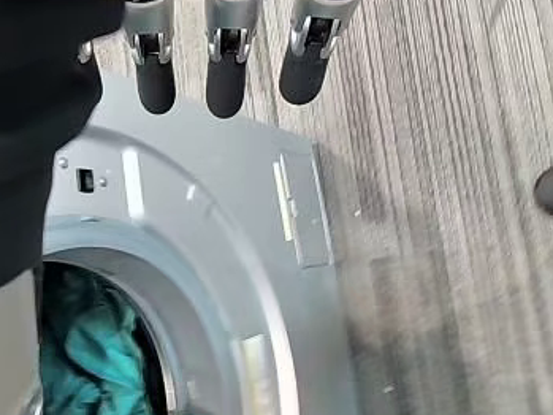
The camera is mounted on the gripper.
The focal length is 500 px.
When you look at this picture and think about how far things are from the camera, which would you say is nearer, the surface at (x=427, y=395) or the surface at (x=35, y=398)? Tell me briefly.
The closer one is the surface at (x=35, y=398).
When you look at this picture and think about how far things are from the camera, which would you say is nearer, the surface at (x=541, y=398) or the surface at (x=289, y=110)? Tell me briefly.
The closer one is the surface at (x=541, y=398).
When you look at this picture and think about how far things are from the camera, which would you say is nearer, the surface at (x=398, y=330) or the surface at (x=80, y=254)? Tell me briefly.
The closer one is the surface at (x=80, y=254).
